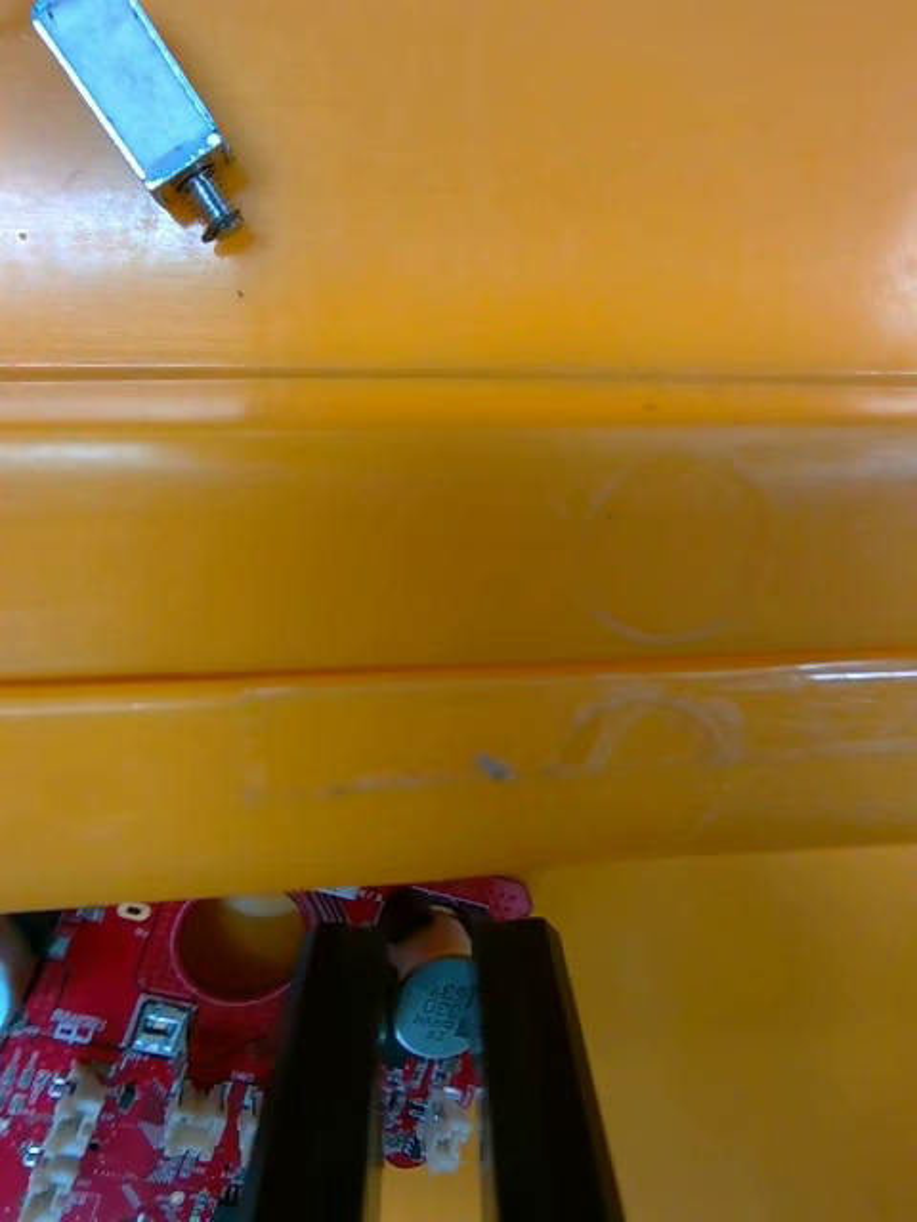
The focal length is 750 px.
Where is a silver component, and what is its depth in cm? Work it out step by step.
Pixel: (119, 62)
Endpoints: (108, 134), (187, 80)
Span in pixels = √((187 - 108)² + (134 - 80)²) = 96 px
True span ≈ 1.1 cm
Depth = focal length · true span / span in pixels = 750 · 1.1 / 96 = 8.6 cm
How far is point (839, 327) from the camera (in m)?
0.108
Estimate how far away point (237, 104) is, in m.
0.093
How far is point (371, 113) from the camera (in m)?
0.095
